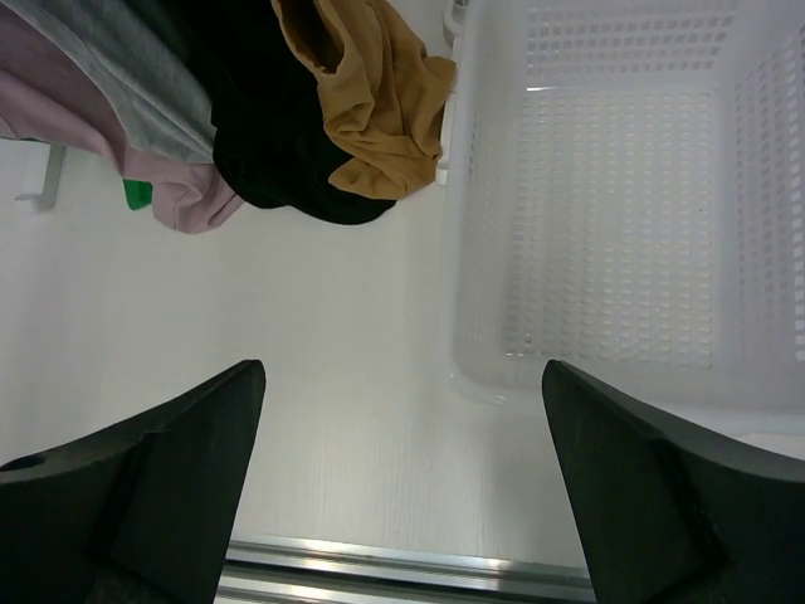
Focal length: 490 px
- the grey garment at (123, 43) separation from fingertips: 39.9 cm.
